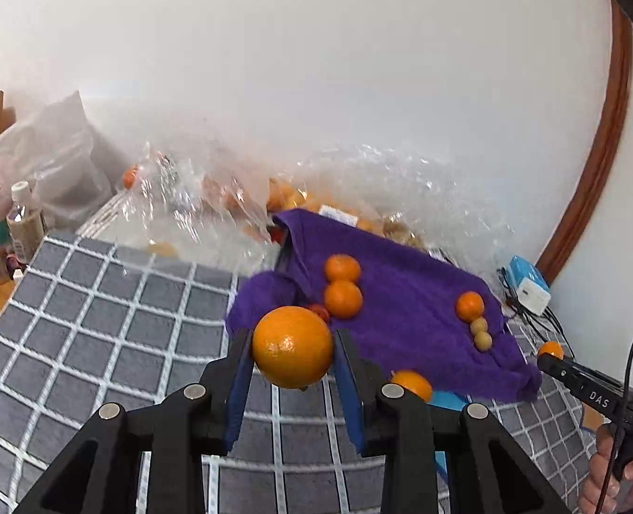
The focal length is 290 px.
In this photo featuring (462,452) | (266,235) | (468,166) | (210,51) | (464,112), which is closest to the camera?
(462,452)

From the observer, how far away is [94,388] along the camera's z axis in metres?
0.139

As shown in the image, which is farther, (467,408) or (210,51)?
(210,51)

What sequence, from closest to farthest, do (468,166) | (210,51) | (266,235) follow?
(266,235), (210,51), (468,166)

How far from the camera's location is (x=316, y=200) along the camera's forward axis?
1.410 feet

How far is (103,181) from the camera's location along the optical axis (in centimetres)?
40.2

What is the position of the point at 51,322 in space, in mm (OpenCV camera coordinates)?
(-211, 52, 153)

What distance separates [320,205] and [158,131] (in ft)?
1.059

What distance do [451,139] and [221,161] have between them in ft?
1.349

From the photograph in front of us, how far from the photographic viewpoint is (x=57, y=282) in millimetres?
178

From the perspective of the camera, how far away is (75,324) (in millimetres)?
165

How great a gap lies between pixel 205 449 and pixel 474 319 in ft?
1.237

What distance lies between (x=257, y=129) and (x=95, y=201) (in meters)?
0.313

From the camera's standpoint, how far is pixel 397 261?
1.326ft

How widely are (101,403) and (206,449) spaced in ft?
0.466

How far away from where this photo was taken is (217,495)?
0.392 feet

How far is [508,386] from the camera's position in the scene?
0.251m

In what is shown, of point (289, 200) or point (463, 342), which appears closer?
point (463, 342)

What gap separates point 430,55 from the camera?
387 millimetres

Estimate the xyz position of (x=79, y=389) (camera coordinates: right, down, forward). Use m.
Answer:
(-0.160, 0.090, 0.131)

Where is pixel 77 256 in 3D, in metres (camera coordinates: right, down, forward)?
(-0.224, -0.002, 0.203)

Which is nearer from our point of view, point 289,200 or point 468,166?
point 289,200

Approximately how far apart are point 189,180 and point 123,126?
27.7cm
